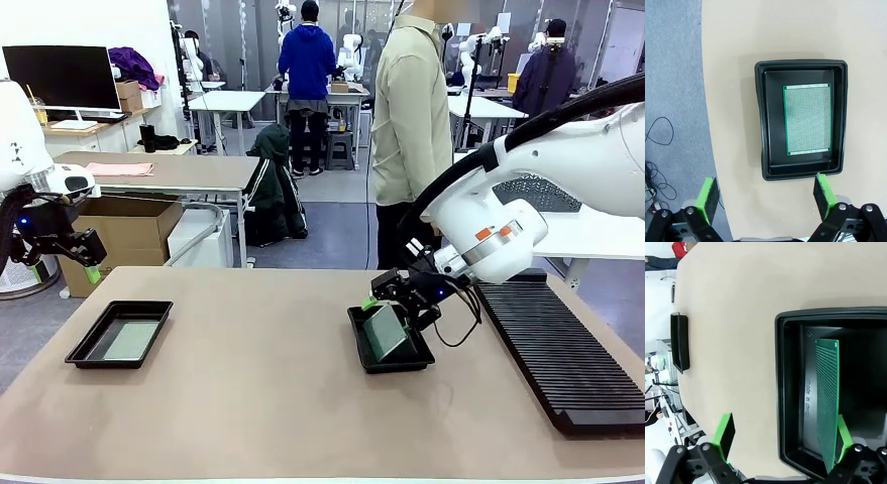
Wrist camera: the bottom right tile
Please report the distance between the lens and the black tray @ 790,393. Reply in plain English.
The z-distance from the camera to the black tray @ 790,393 is 20.7 cm.
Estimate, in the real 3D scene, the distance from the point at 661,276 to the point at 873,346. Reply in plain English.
The direct distance between the point at 661,276 and the point at 873,346 works out to 348.3 cm.
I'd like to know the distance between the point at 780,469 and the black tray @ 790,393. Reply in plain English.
Taking depth into account, the point at 780,469 and the black tray @ 790,393 are 16.4 cm apart.
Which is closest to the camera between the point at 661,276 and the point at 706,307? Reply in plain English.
Of the point at 706,307 and the point at 661,276, the one nearer the lens is the point at 706,307.
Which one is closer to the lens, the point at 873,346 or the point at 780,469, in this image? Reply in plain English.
For the point at 873,346 versus the point at 780,469, closer to the camera is the point at 873,346.
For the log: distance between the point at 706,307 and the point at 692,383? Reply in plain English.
The point at 692,383 lies at a distance from the point at 706,307 of about 27.1 cm.
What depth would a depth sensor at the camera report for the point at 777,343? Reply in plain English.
Measured from the camera, the point at 777,343 is 19.2 cm away.
